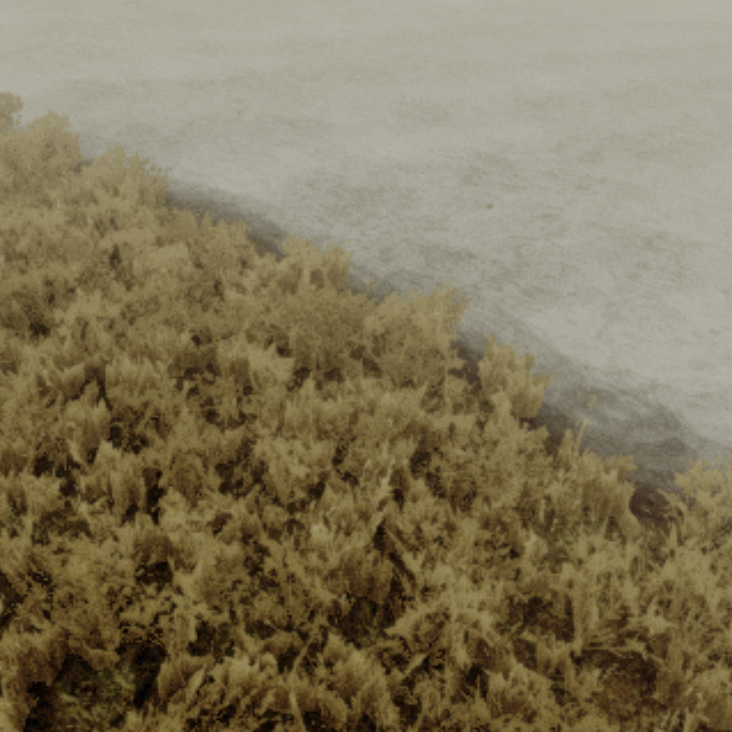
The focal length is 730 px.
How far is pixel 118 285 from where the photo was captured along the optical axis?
5891mm

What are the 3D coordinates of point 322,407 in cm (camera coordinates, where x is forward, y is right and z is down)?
(490, -30, 25)

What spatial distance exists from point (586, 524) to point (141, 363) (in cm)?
313

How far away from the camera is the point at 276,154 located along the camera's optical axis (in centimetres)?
944

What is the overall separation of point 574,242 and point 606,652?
16.4 feet

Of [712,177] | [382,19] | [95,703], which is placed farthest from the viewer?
[382,19]

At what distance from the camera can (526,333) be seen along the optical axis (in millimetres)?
6662

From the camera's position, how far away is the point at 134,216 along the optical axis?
6931mm

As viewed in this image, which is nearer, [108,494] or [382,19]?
[108,494]

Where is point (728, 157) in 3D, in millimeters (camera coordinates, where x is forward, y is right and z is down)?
(10781, 5159, -3050)

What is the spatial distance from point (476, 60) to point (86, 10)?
31.9ft

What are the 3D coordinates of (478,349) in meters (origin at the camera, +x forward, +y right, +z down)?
(6.27, 0.91, -0.17)

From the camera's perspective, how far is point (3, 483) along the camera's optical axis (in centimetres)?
436

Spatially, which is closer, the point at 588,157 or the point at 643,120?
the point at 588,157

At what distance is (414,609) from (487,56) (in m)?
13.3

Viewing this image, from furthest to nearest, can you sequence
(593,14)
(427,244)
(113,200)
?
(593,14), (427,244), (113,200)

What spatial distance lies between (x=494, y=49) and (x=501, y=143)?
5.97 metres

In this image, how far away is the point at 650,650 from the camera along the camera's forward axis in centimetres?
422

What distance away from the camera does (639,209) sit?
901 cm

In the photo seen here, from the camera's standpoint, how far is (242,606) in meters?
4.10

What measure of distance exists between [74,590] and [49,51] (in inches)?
504

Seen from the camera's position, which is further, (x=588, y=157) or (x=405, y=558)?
(x=588, y=157)

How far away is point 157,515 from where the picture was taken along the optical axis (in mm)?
4491
